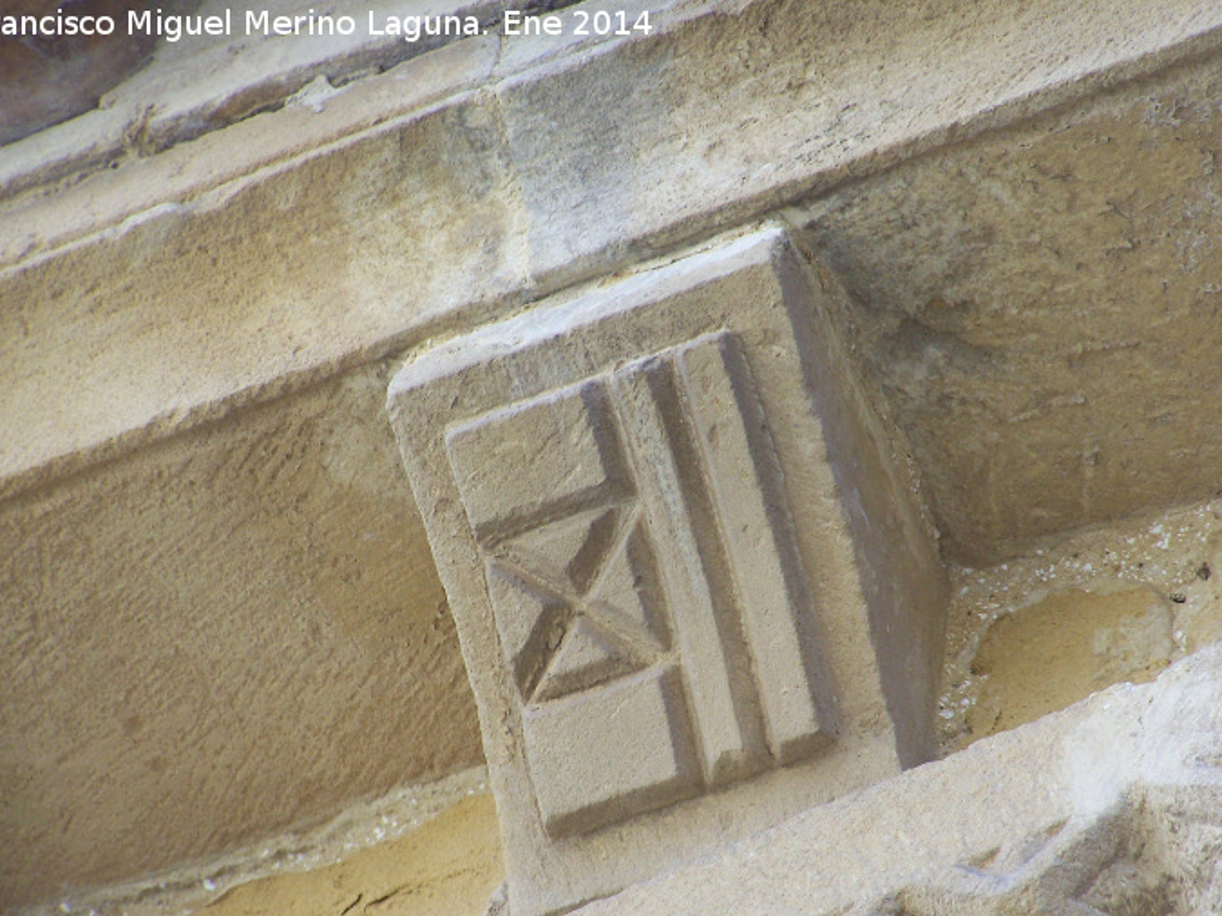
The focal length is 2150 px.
**Estimate the distance from the camera to the stone block at pixel (x=672, y=562).**
105.8cm.

**300cm — is the point at (x=370, y=668) closer than that to the camera? Return a boolean.**
True

**Depth reading at the point at (x=527, y=60)?**
119.4cm.

**Checking: how far is the point at (x=471, y=448) from my camera right now?**
107.6cm.

**At what distance from the camera does the point at (x=98, y=120) appear?**
129.8cm.

**Please compute the straight-line distance between the point at (x=370, y=668) and the stone block at pixel (x=672, y=562).**
24.9cm.

